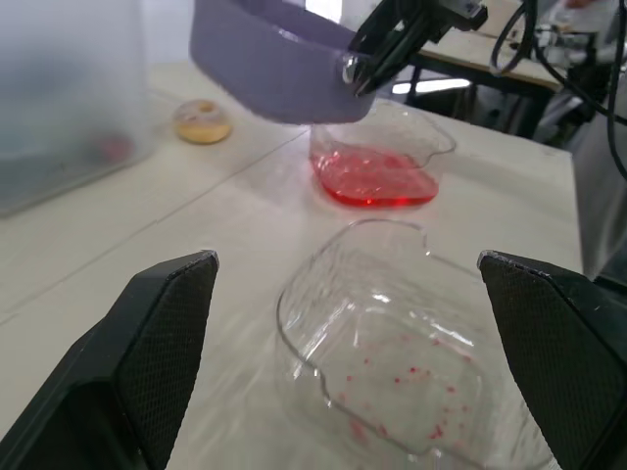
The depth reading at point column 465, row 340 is 29.2 cm.
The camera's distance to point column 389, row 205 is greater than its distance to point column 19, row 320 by 17.6 cm.
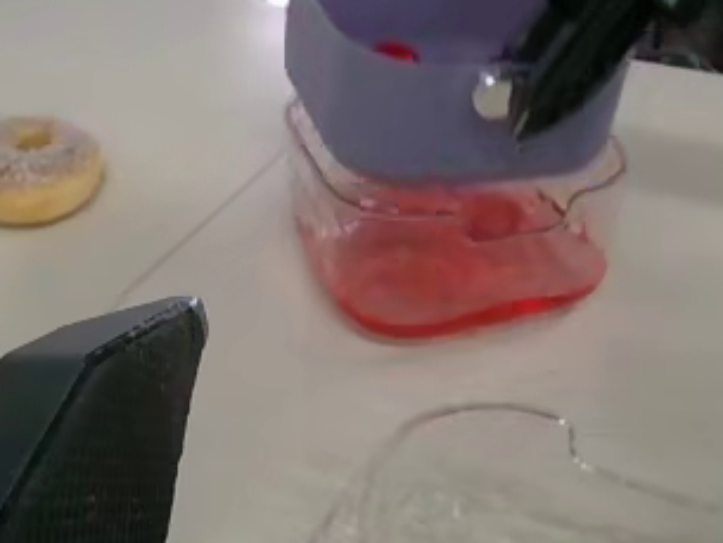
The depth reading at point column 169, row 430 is 9.1 cm.
